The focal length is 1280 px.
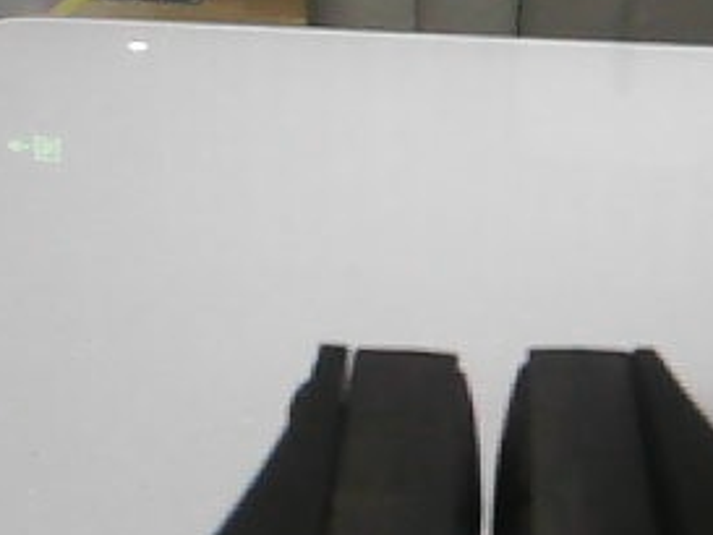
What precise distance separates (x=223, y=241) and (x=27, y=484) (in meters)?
0.189

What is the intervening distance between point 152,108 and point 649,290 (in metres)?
0.337

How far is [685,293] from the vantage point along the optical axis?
56.8 cm

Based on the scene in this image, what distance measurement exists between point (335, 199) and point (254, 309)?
0.387ft

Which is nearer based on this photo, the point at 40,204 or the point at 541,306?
the point at 541,306

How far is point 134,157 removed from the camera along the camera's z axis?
0.701m

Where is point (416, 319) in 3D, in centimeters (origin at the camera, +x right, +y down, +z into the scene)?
(2.6, 2.2, 54.7)

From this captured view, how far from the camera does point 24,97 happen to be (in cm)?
77.7

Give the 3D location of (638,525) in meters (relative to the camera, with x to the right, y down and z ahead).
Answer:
(0.020, 0.018, 0.093)

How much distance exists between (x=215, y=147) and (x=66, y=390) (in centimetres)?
24.2

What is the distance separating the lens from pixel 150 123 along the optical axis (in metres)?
0.743

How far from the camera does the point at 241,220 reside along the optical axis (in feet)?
2.078

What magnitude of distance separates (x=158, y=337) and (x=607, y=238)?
223 mm

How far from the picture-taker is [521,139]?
73.3 centimetres

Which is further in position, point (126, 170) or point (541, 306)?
point (126, 170)

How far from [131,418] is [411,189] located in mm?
234

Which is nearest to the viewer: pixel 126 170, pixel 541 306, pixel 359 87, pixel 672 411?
pixel 672 411

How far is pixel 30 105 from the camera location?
764mm

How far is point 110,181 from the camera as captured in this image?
26.47 inches

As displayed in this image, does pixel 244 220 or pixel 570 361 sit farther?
pixel 244 220

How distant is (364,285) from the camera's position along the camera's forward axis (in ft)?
1.886

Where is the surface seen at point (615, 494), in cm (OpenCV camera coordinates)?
(1.9, 1.7, 9.5)

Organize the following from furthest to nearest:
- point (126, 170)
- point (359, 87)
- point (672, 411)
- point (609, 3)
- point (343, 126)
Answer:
point (609, 3) → point (359, 87) → point (343, 126) → point (126, 170) → point (672, 411)
